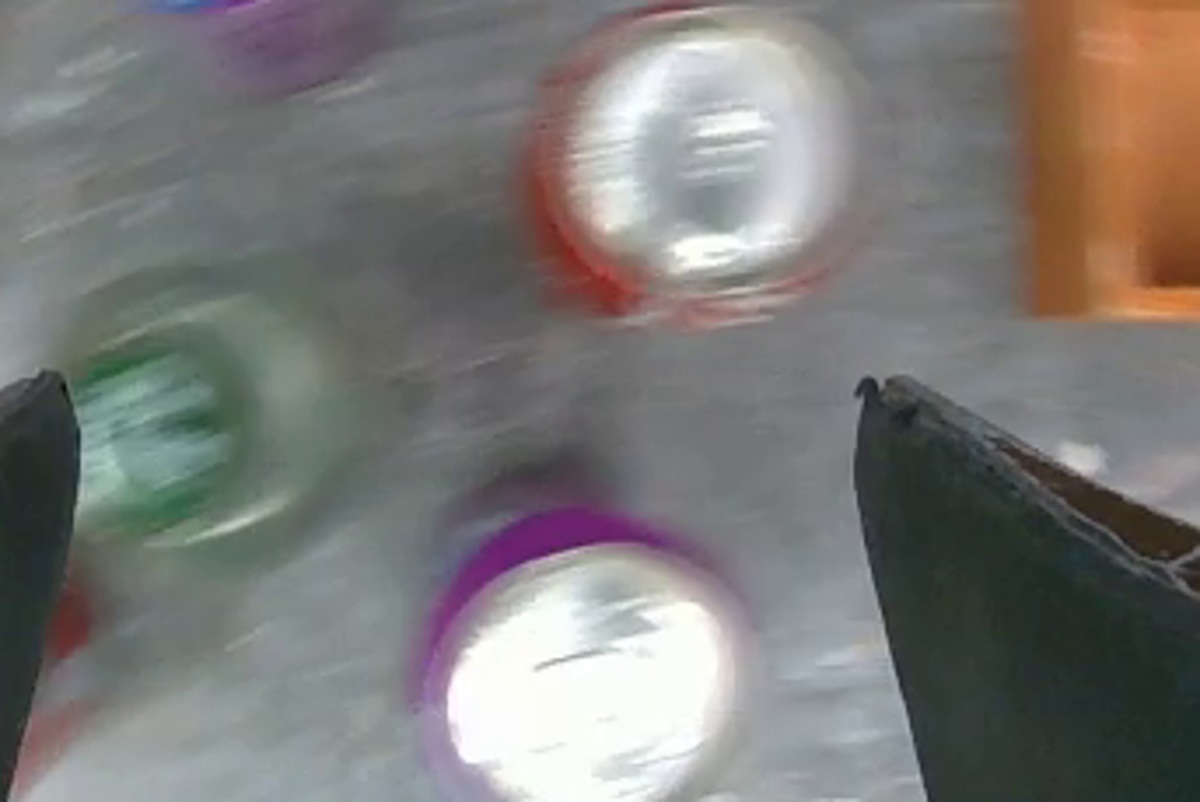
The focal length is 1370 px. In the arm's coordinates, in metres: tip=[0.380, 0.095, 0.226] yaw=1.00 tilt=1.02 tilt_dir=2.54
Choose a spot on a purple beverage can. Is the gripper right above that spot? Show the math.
Purple beverage can: at (586, 653)
Where the gripper would land: (428, 436)
Error right in the picture ≈ 0.026 m
Error up in the picture ≈ -0.039 m
Picture right, in the arm's axes = (cos(yaw), sin(yaw)) = (cos(1.00), sin(1.00)) = (0.540, 0.841)
Picture up, in the arm's axes = (-sin(yaw), cos(yaw)) = (-0.841, 0.540)
Move = error right × picture right + error up × picture up = 0.026 × (0.540, 0.841) + (-0.039) × (-0.841, 0.540) = (0.047, 0.001) m
Target = tip + move = (0.380, 0.095) + (0.047, 0.001) = (0.427, 0.096) m
Distance to move = √(0.047² + 0.001²) = 0.047 m
Lined up (within 0.02 m)? 0.047 ≥ 0.02, so no
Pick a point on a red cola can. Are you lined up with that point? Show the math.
Red cola can: at (701, 180)
Where the gripper would land: (428, 436)
Error right in the picture ≈ 0.048 m
Error up in the picture ≈ 0.046 m
Picture right, in the arm's axes = (cos(yaw), sin(yaw)) = (cos(1.00), sin(1.00)) = (0.540, 0.841)
Picture up, in the arm's axes = (-sin(yaw), cos(yaw)) = (-0.841, 0.540)
Move = error right × picture right + error up × picture up = 0.048 × (0.540, 0.841) + 0.046 × (-0.841, 0.540) = (-0.013, 0.065) m
Target = tip + move = (0.380, 0.095) + (-0.013, 0.065) = (0.367, 0.160) m
Distance to move = √((-0.013)² + 0.065²) = 0.066 m
Lined up (within 0.02 m)? 0.066 ≥ 0.02, so no
